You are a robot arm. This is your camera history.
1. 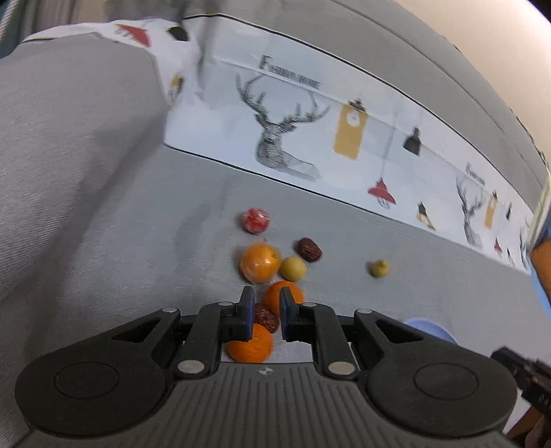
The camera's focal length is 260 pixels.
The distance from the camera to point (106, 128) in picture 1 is 6.3 inches.
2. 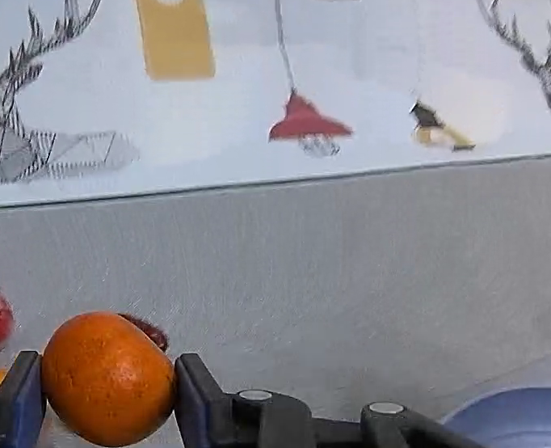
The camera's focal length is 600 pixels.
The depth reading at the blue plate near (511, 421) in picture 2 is 10.4 inches.
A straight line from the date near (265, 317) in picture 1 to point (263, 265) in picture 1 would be 1.9 inches long.
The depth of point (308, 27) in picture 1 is 14.8 inches.
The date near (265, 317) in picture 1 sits 8.5 inches from the camera.
